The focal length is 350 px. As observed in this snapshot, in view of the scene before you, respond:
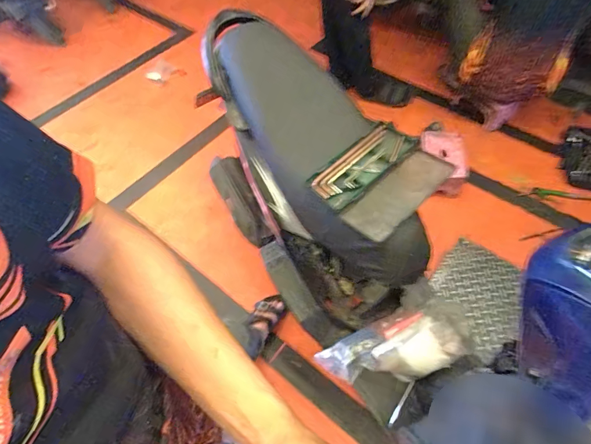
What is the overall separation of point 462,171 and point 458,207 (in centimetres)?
19.9

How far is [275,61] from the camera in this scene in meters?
1.056

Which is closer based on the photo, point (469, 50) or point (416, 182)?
point (416, 182)

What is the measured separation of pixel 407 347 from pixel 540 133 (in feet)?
5.467

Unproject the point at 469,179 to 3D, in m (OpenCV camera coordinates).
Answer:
(0.882, -0.214, 1.783)

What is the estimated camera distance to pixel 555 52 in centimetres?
157.1

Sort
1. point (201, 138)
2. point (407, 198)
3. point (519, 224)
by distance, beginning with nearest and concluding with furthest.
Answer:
1. point (407, 198)
2. point (519, 224)
3. point (201, 138)

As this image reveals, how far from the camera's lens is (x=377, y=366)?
93.0 centimetres

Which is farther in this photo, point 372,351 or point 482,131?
point 482,131

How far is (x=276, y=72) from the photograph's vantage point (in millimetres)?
1075

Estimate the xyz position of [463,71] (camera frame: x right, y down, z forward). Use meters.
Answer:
(0.831, -0.745, 1.737)

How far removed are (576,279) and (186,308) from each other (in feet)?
1.266

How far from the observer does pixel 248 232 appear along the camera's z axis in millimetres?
1237

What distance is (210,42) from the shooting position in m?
0.967

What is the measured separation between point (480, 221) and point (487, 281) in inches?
11.21

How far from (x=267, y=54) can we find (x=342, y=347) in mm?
890

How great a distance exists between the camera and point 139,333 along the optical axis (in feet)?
1.042

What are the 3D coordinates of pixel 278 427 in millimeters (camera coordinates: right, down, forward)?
(-14, 164, 280)

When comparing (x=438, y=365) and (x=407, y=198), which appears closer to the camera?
(x=407, y=198)

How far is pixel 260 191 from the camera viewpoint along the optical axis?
855mm

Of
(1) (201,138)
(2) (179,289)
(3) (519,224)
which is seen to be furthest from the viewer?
(1) (201,138)

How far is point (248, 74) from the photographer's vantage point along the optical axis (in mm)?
1154

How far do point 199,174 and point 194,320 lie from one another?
143.3cm
